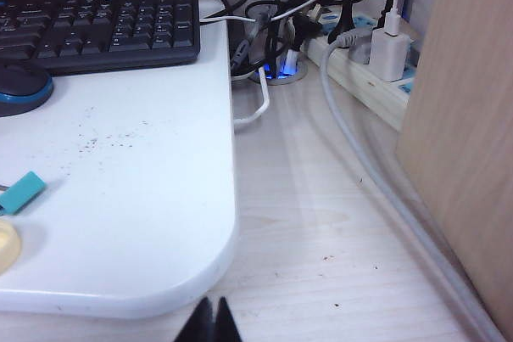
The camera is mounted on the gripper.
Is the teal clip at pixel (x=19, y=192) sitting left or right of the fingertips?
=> Left.
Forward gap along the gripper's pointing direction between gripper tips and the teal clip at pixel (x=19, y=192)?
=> Approximately 10.9 cm.
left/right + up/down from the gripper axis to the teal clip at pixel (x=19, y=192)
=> 12.5 cm to the left and 5.1 cm down.
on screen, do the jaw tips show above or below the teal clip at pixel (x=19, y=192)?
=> Below.
